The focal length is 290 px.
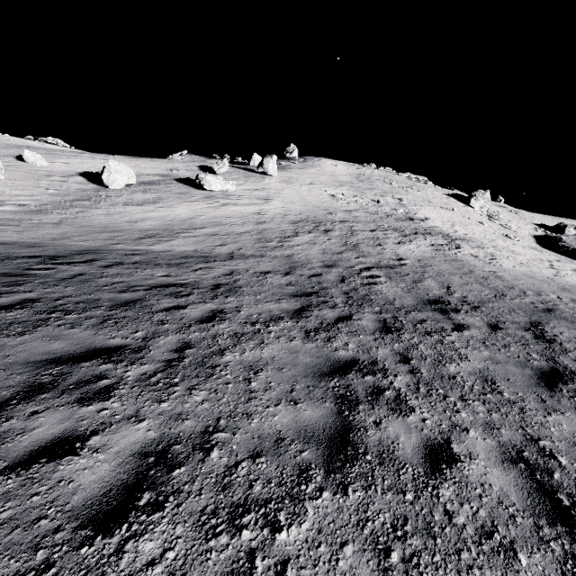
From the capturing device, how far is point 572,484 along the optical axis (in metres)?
3.15

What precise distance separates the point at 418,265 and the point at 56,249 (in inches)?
624

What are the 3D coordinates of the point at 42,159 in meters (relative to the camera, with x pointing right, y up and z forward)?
(-23.05, 12.05, 27.06)

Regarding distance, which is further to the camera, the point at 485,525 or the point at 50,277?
the point at 50,277

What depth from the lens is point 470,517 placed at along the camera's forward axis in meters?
2.67

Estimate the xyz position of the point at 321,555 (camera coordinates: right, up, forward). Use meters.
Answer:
(0.26, -2.09, 2.25)

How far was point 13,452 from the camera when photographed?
2820 mm

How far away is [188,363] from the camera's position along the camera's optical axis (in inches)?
183

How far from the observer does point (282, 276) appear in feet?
34.9

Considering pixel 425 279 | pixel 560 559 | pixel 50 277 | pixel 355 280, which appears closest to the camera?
pixel 560 559

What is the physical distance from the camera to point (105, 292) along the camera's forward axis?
7.38 metres

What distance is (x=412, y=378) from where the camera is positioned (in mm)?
4902

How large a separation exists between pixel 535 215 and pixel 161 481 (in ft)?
260

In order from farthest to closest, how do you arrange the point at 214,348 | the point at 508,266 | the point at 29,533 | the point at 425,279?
the point at 508,266 → the point at 425,279 → the point at 214,348 → the point at 29,533

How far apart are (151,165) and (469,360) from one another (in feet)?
122

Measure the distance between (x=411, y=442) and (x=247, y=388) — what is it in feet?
7.34

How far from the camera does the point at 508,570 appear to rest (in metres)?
2.29

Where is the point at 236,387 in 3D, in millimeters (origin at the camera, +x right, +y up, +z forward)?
(-752, -1445, 4184)

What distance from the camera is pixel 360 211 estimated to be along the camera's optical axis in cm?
2941

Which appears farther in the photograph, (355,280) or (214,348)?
(355,280)

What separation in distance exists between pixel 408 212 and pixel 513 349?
30.2 meters

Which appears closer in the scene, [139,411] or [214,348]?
[139,411]

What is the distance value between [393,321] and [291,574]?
601 cm
